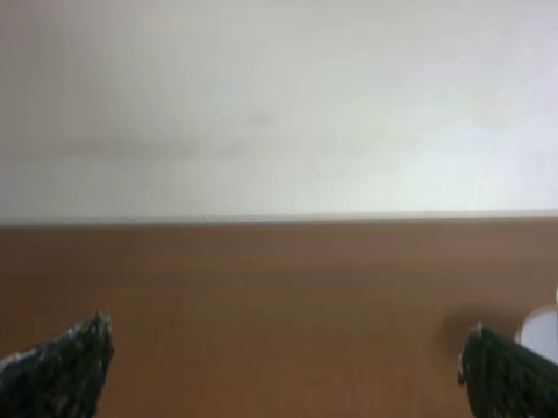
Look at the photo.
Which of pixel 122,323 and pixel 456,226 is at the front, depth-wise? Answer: pixel 122,323
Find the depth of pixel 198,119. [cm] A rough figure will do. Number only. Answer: 60
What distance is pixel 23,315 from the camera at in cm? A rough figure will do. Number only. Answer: 41
